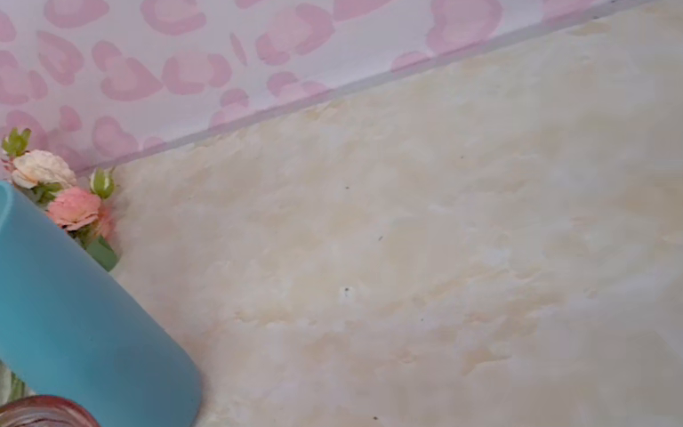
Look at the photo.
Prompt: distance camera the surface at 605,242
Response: 0.43 meters.

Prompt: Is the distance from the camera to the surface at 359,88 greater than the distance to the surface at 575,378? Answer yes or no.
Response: Yes.

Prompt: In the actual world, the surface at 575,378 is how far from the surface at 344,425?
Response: It comes to 0.13 meters.

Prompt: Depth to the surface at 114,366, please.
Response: It's about 0.35 meters away.

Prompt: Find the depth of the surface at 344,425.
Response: 0.39 meters.

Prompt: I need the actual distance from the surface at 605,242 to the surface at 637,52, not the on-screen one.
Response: That's roughly 0.16 meters.

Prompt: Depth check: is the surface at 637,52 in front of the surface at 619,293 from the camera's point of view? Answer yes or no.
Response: No.

